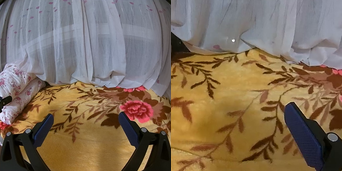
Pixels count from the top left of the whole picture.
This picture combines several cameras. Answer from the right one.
From the lens, the spot at (x=192, y=142) is about 31 cm away.
From the viewpoint of this photo, the spot at (x=198, y=102) is 40 cm away.
Along the camera's viewing axis, the spot at (x=336, y=128) is 40 cm out.
Looking through the camera, the spot at (x=210, y=67) is about 56 cm away.
The Euclidean distance from the spot at (x=198, y=102) to the spot at (x=210, y=67) measures 20 cm.
Out of the spot at (x=301, y=55) and the spot at (x=221, y=25), closest to the camera is the spot at (x=221, y=25).
The distance from the camera to the spot at (x=223, y=13) is 49 cm.
